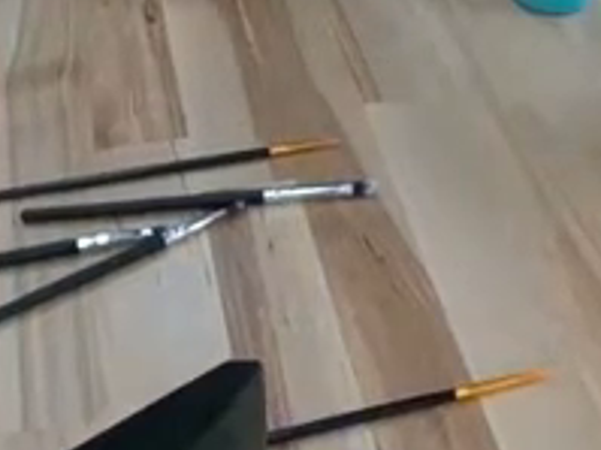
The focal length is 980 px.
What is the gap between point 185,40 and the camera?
54.6 cm

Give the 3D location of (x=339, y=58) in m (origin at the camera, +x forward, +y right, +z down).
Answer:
(0.532, 0.023, -0.090)

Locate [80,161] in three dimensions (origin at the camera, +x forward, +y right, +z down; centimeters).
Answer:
(47.6, -10.0, -3.0)

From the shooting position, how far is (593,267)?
0.42 meters

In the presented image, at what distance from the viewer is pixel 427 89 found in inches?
20.23

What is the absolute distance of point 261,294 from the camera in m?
0.41

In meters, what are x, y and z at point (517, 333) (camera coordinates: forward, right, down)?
(0.395, 0.090, 0.045)

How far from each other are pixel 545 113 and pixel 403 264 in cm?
13.4

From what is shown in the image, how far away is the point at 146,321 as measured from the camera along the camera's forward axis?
406 millimetres

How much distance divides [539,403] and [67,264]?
0.669 feet

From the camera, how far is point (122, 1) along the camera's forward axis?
57.3 centimetres

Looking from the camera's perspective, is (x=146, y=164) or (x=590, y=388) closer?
(x=590, y=388)

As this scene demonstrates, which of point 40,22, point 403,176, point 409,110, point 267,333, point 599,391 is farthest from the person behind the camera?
point 40,22

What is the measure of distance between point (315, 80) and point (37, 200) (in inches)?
6.01

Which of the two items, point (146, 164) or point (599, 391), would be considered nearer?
point (599, 391)

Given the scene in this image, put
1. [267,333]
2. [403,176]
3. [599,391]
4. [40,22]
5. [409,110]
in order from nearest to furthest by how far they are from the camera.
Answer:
[599,391] < [267,333] < [403,176] < [409,110] < [40,22]

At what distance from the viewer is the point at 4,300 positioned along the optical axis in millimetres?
417

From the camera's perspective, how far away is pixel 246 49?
0.54m

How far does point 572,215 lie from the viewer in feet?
1.45

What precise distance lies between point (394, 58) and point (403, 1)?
60 mm

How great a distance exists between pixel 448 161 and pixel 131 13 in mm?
208

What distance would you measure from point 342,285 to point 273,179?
0.243 feet
